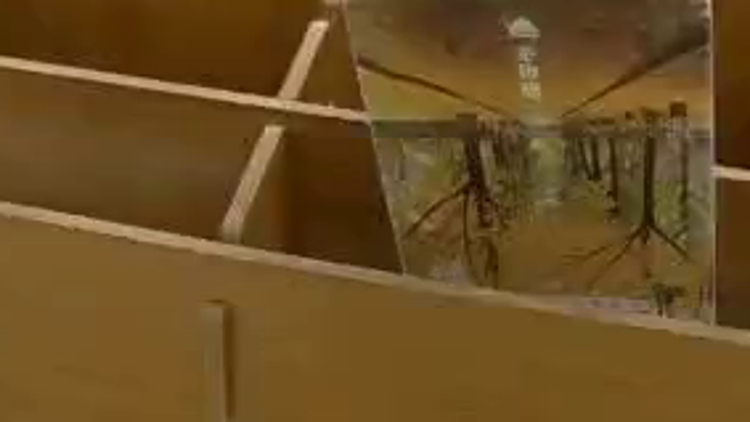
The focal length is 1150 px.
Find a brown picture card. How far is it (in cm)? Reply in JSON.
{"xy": [539, 139], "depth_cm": 17.1}
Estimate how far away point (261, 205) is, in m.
0.185
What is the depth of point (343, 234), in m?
0.198
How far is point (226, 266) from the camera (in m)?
0.173
